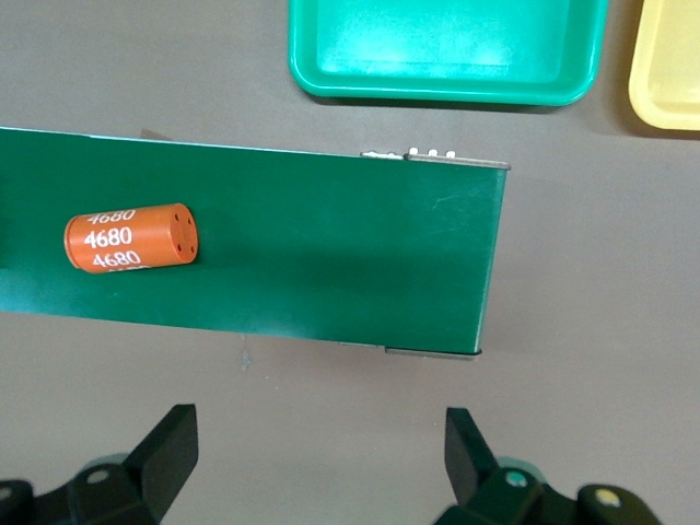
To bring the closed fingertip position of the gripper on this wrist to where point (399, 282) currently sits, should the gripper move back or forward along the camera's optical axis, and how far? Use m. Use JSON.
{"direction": "forward", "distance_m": 0.172}

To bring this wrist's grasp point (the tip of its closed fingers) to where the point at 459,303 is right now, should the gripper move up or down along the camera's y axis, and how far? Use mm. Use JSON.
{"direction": "up", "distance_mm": 28}

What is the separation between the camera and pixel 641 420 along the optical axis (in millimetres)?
431

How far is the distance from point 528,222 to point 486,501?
338mm

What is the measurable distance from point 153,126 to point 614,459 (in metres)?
0.570

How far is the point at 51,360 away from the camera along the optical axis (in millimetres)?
441

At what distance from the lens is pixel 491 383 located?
1.406 ft

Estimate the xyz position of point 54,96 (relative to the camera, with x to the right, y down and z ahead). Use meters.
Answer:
(-0.274, -0.154, 0.384)

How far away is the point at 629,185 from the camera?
38.1 centimetres

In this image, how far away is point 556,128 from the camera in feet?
1.223

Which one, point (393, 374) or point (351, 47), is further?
point (393, 374)

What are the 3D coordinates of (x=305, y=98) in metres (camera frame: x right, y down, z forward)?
(-0.042, -0.147, 0.376)

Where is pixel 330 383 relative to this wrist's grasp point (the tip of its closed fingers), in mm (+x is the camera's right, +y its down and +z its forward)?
(-12, 63, 271)

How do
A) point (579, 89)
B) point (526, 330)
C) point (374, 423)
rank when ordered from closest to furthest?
point (579, 89), point (526, 330), point (374, 423)

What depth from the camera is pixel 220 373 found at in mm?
437

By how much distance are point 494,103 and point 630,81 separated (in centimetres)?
10.4

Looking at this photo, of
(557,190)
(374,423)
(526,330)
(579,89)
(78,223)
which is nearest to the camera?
(78,223)

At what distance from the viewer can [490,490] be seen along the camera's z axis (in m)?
0.101

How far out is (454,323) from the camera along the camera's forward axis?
1.122 feet

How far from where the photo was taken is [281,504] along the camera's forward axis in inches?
18.54

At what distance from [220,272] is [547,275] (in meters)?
0.298

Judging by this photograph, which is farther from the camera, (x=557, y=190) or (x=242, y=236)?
(x=557, y=190)

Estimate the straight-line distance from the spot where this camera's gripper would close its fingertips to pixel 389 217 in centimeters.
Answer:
19.2

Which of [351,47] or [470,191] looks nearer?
[470,191]

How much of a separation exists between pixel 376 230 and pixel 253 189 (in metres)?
0.100

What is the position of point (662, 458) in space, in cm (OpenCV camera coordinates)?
(32.4, 20.4, 44.0)

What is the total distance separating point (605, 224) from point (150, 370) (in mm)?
471
